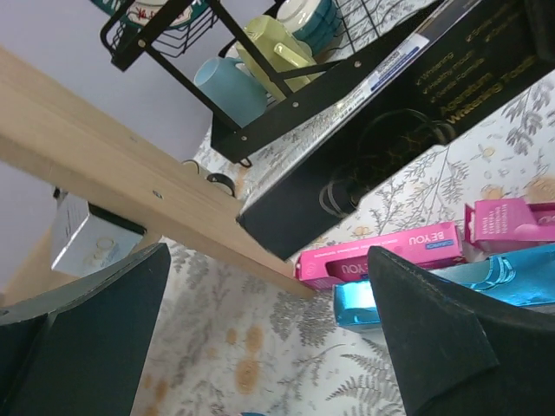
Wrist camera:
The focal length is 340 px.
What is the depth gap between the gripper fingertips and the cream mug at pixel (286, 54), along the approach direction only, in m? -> About 0.372 m along the axis.
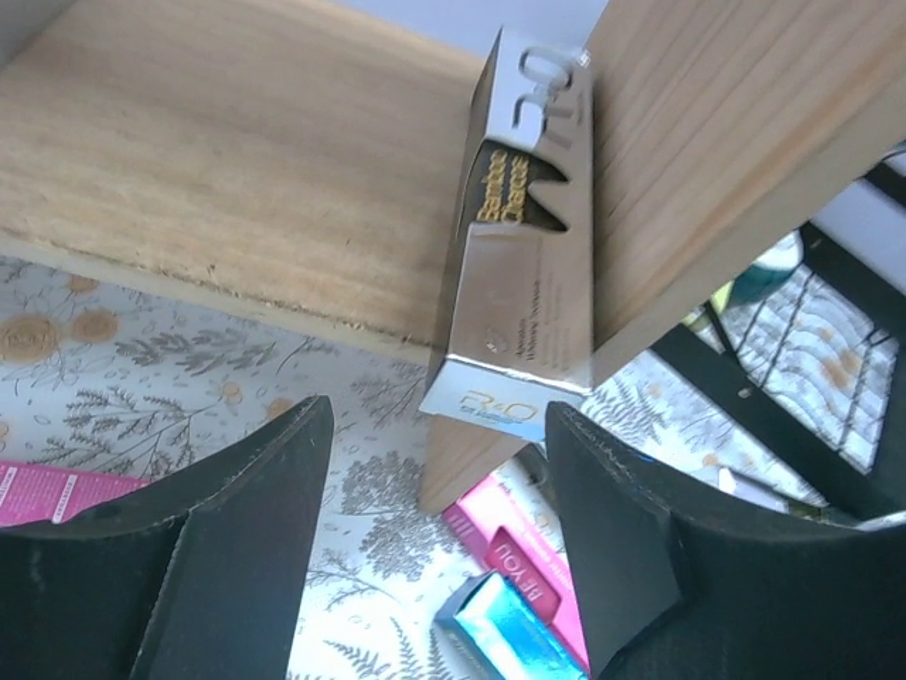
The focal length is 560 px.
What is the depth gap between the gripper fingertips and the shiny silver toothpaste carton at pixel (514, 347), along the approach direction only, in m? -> About 0.020 m along the axis.
